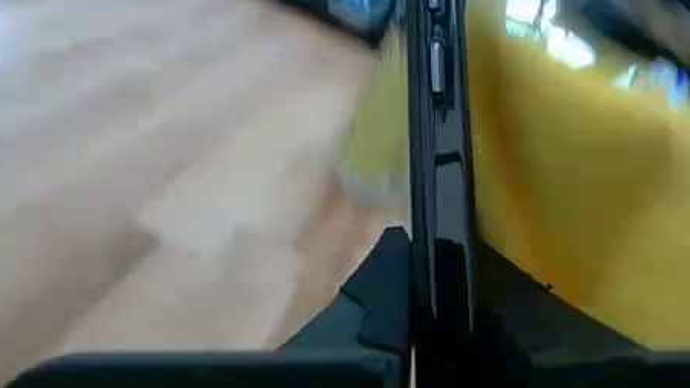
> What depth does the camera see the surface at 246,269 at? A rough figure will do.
26 centimetres
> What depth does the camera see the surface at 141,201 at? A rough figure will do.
27 centimetres
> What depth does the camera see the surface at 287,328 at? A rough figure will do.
24 centimetres
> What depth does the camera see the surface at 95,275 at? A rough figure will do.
23 centimetres
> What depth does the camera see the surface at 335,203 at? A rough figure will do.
32 centimetres
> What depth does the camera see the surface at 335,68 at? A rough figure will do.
49 centimetres
